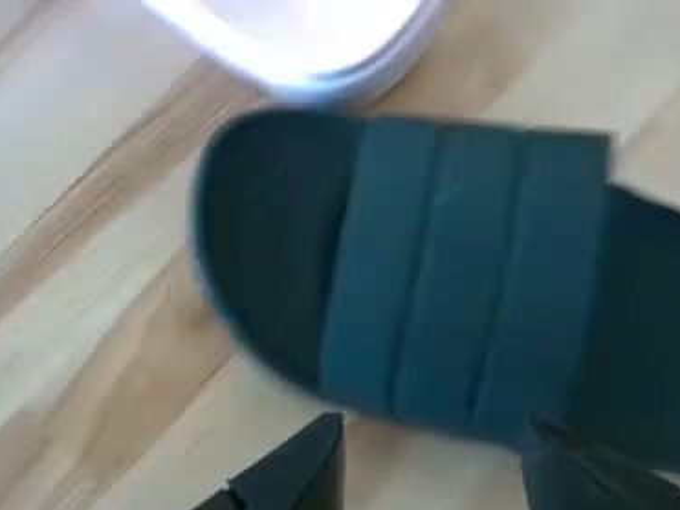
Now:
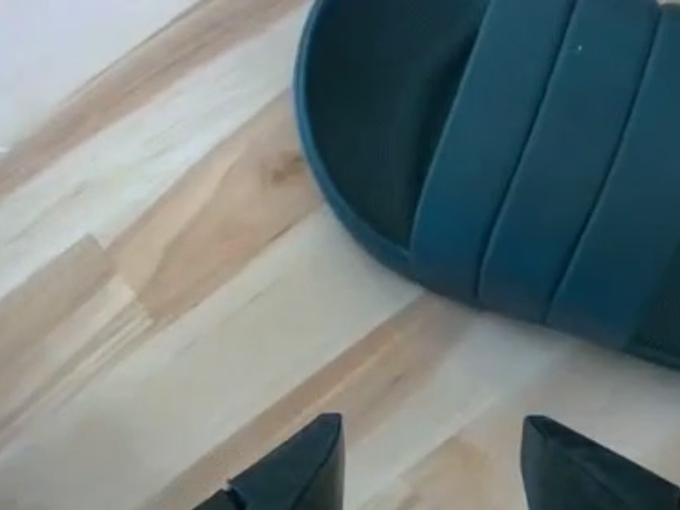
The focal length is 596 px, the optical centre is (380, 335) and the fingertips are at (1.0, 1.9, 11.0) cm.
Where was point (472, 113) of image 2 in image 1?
[358, 263]
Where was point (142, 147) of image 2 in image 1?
[63, 312]
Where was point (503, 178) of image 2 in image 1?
[401, 310]
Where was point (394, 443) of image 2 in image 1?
out of view
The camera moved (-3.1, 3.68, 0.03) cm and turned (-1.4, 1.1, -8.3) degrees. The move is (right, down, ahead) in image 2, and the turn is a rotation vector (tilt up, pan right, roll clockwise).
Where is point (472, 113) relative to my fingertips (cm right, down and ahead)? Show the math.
Same point in image 1: (358, 263)
Lens distortion: small
Without the rotation = (358, 263) rotated by (1.4, -1.1, 8.3) degrees = (358, 245)
Shift in y = 245 - 113 = 132 px
Pixels from centre = 245 - 335 = -90 px
Depth = (focal length · move down - pixels from centre · move ahead) / shift = (596 · 3.68 - (-90) · 0.03) / 132 = (2193.28 - (-2.7)) / 132 = 2195.98 / 132 = 16.6 cm
Right of the camera = (x - centre x) · depth / focal length = (472 - 380) · 16.6 / 596 = 2.6 cm
Down from the camera = (y - centre y) · depth / focal length = (113 - 335) · 16.6 / 596 = -6.2 cm
Offset = (right, down, depth) - fingertips = (2.6, -6.2, 16.6) - (1.0, 1.9, 11.0) = (1.6, -8.1, 5.6) cm
Would the fingertips close on that exact spot? no
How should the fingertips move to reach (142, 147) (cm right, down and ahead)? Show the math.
Same point in image 1: (63, 312)
Lens distortion: small
Without the rotation = (63, 312) rotated by (1.4, -1.1, 8.3) degrees = (55, 250)
Shift in y = 250 - 147 = 103 px
Pixels from centre = 250 - 335 = -85 px
Depth = (focal length · move down - pixels from centre · move ahead) / shift = (596 · 3.68 - (-85) · 0.03) / 103 = (2193.28 - (-2.55)) / 103 = 2195.83 / 103 = 21.3 cm
Right of the camera = (x - centre x) · depth / focal length = (142 - 380) · 21.3 / 596 = -8.5 cm
Down from the camera = (y - centre y) · depth / focal length = (147 - 335) · 21.3 / 596 = -6.7 cm
Offset = (right, down, depth) - fingertips = (-8.5, -6.7, 21.3) - (1.0, 1.9, 11.0) = (-9.5, -8.6, 10.3) cm
Would the fingertips close on that exact spot? no
